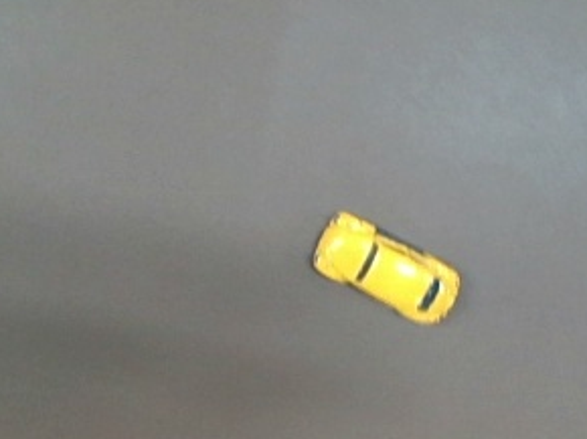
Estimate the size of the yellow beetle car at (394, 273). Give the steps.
True size ≈ 10.3 cm
Endpoints: (323, 237), (453, 303)
Apparent size = √((453 - 323)² + (303 - 237)²) = 146 px
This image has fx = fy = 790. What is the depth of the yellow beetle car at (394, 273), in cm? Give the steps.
Depth = focal length · true size / apparent size = 790 · 10.3 / 146 = 55.7 cm
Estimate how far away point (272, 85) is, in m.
0.562
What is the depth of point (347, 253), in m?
0.543
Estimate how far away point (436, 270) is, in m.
0.550
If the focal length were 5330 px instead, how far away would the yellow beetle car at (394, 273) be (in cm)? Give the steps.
Depth = focal length · true size / apparent size = 5330 · 10.3 / 146 = 376.0 cm
